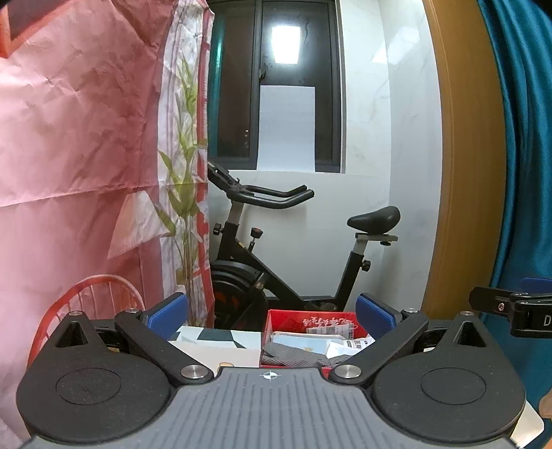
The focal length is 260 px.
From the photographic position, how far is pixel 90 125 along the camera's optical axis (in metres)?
0.328

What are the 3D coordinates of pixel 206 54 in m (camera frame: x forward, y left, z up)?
(0.851, 0.273, 0.686)

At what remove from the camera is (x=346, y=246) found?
142.6 centimetres

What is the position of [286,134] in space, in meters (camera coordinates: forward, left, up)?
(1.478, -0.063, 0.531)

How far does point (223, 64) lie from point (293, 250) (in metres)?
1.286

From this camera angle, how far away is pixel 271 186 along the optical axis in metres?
1.404

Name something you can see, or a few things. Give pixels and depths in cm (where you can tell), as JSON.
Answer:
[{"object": "teal curtain", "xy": [519, 138]}, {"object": "black exercise bike", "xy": [271, 278], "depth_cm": 119.0}, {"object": "red box", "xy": [310, 320], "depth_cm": 65.3}, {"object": "dark window", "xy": [296, 74]}, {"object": "red wire chair", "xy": [92, 301]}, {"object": "grey knitted cloth", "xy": [293, 355], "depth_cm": 48.4}]

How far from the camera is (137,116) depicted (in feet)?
1.552

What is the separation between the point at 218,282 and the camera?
3.845 feet

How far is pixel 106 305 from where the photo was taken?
396mm

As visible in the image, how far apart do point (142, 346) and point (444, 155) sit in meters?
0.999

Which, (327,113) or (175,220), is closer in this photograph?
(175,220)

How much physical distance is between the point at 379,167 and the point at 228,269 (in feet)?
3.160

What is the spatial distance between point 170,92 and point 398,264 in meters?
1.227

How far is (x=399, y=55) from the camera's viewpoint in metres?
1.042

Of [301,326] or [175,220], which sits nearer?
[301,326]

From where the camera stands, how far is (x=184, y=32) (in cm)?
62.2

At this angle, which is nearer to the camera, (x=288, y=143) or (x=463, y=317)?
(x=463, y=317)
